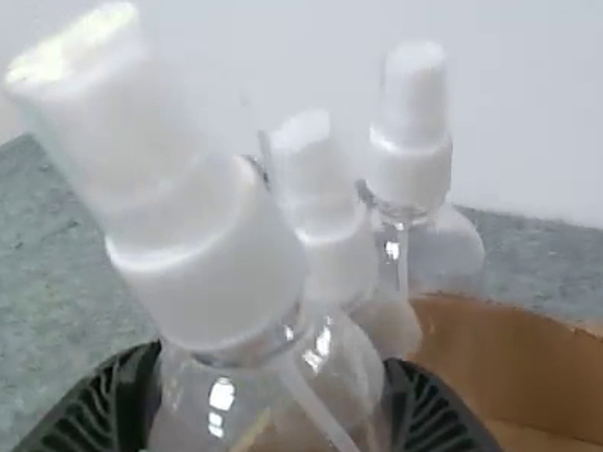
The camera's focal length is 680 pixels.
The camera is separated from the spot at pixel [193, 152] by 8.4 cm.
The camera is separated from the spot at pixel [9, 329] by 36.2 cm.
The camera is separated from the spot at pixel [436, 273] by 22.0 cm.
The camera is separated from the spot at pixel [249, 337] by 9.8 cm.
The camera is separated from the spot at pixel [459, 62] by 37.6 cm.
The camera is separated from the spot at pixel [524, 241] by 37.2 cm.
